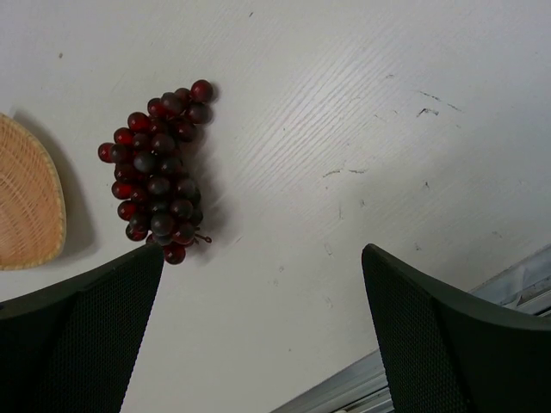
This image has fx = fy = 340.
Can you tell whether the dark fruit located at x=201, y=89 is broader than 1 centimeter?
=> yes
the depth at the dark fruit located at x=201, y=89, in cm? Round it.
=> 31 centimeters
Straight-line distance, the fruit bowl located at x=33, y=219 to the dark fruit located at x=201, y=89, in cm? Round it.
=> 31 centimeters
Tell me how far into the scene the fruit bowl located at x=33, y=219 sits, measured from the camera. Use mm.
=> 440 millimeters
